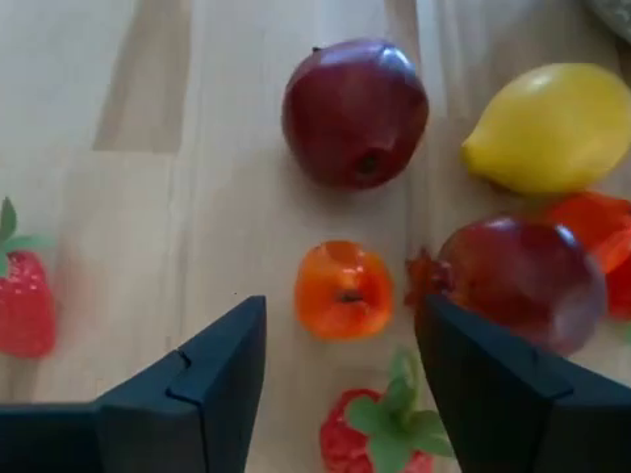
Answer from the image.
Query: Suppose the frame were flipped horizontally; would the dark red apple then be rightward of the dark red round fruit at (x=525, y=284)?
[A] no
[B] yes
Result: [B]
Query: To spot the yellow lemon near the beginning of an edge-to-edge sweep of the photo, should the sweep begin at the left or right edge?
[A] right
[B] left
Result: [A]
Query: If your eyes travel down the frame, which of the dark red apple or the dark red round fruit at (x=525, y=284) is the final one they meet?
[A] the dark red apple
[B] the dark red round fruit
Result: [B]
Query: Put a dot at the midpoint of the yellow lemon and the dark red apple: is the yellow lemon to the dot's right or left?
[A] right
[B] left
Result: [A]
